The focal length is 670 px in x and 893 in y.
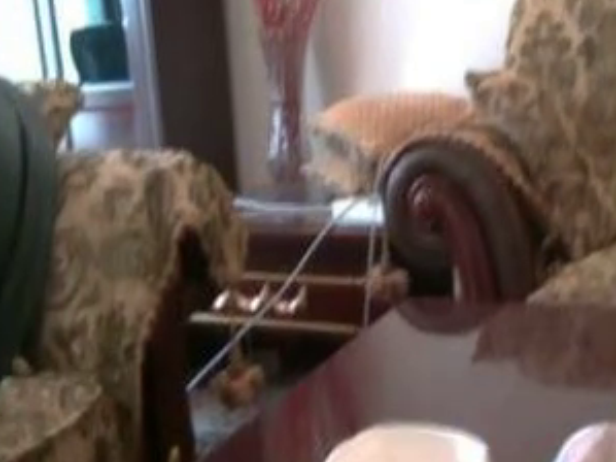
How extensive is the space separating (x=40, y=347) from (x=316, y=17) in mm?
1615

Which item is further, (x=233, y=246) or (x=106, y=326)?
(x=233, y=246)

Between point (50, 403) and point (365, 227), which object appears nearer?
point (50, 403)

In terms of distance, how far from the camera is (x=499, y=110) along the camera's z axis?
1.450m

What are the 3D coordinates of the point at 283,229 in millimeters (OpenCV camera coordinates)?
(-51, 1, 1687)

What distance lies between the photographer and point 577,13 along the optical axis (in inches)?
69.03

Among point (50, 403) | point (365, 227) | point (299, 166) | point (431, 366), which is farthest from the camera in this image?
point (299, 166)

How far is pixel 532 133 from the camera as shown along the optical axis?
1.408 meters

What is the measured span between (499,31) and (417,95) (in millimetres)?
371

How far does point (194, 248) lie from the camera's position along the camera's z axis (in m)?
1.124

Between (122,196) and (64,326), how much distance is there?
171 millimetres

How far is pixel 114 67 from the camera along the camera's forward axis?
2.502 meters

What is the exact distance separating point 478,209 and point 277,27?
47.82 inches

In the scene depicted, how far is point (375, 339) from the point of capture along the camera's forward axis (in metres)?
0.799

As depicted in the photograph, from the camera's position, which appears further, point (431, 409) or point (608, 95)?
point (608, 95)

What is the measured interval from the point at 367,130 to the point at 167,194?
841mm

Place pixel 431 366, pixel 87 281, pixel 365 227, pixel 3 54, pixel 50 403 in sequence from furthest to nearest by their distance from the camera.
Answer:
pixel 3 54, pixel 365 227, pixel 87 281, pixel 50 403, pixel 431 366

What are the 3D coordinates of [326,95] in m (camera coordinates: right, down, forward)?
(0.081, -0.361, 2.492)

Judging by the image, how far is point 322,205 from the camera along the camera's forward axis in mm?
1788

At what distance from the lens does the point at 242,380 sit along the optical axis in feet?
4.172

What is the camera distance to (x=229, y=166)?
8.768 ft

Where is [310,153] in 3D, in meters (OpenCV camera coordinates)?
(0.021, -0.202, 2.453)

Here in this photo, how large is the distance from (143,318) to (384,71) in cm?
150.8
